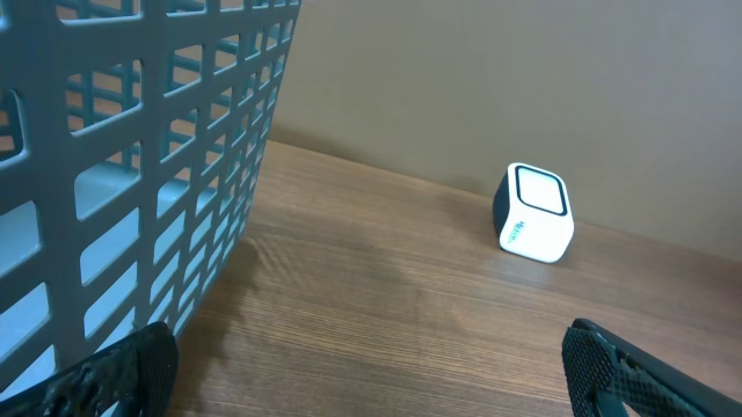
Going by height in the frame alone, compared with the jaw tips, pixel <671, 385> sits lower.
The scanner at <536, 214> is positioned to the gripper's right.
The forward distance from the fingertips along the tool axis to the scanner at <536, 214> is 36.0 cm.
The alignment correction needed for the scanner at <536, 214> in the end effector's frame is 20.9 cm right and 14.6 cm down.
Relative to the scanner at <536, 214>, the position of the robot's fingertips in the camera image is lower.
